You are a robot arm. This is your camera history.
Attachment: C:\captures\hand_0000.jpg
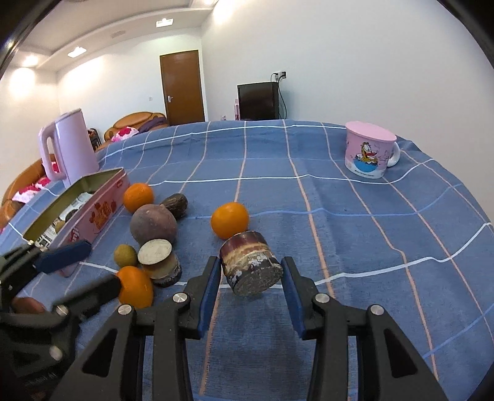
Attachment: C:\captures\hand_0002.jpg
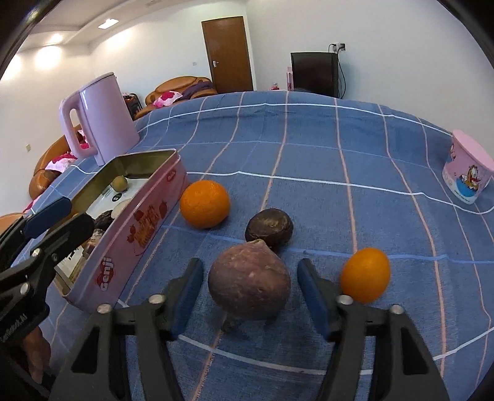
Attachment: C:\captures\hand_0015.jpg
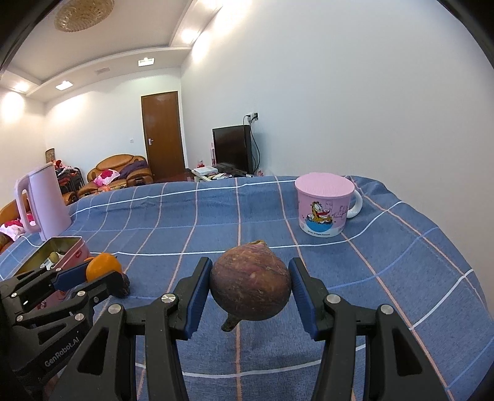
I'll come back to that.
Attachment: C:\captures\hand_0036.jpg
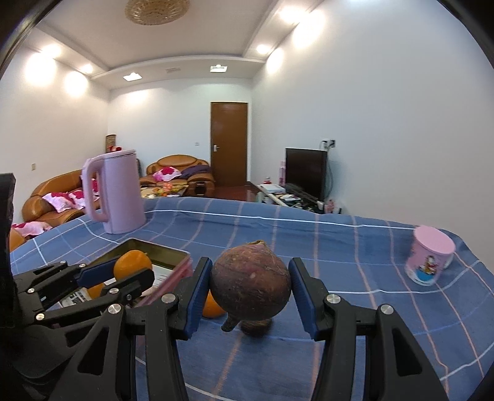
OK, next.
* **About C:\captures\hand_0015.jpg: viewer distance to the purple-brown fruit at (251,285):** 9.0 centimeters.
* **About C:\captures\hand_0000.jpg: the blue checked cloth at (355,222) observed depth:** 19.4 centimeters.
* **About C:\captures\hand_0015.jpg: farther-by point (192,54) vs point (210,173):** 34.4 centimeters.
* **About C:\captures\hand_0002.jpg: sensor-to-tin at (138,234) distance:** 15.6 centimeters.
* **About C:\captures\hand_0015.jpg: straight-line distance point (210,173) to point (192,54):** 253.4 centimeters.
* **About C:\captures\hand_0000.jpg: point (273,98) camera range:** 137.0 centimeters.
